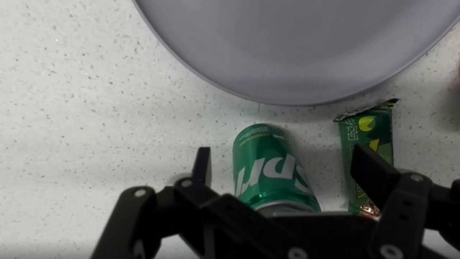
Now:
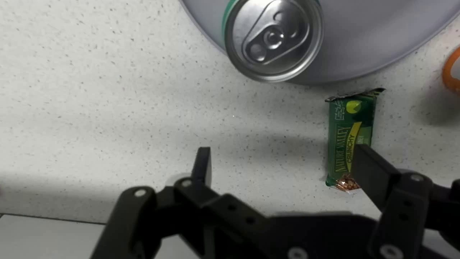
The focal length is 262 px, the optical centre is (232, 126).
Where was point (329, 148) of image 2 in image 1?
[345, 172]
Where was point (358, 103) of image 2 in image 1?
[372, 118]
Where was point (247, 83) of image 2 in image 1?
[243, 113]
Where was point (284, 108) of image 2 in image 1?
[289, 135]
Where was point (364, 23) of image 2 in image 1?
[364, 31]
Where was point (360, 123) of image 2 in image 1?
[377, 140]
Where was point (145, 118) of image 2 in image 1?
[136, 166]
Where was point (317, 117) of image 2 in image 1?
[327, 139]
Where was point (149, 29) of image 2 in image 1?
[128, 69]
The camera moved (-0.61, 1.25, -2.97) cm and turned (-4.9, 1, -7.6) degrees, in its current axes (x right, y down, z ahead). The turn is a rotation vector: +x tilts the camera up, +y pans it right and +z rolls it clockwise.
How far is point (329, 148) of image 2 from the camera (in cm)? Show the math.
In image 1: (345, 172)
Lens distortion: small
Corrected for the turn = (345, 172) rotated by (4.9, -1, 7.6) degrees = (333, 163)
Disparity in y = 163 - 148 = 15 px
Pixels from centre = 163 - 126 = 37 px
Depth = (focal length × move down - pixels from centre × move ahead) / disparity = (262 × 1.25 - 37 × (-2.97)) / 15 = (327.5 - (-109.89)) / 15 = 437.39 / 15 = 29.2 cm
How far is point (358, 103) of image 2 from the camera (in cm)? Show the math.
In image 1: (372, 118)
Lens distortion: small
Corrected for the turn = (372, 118) rotated by (4.9, -1, 7.6) degrees = (368, 114)
Disparity in y = 114 - 103 = 11 px
Pixels from centre = 114 - 126 = -12 px
Depth = (focal length × move down - pixels from centre × move ahead) / disparity = (262 × 1.25 - (-12) × (-2.97)) / 11 = (327.5 - 35.64) / 11 = 291.86 / 11 = 26.5 cm
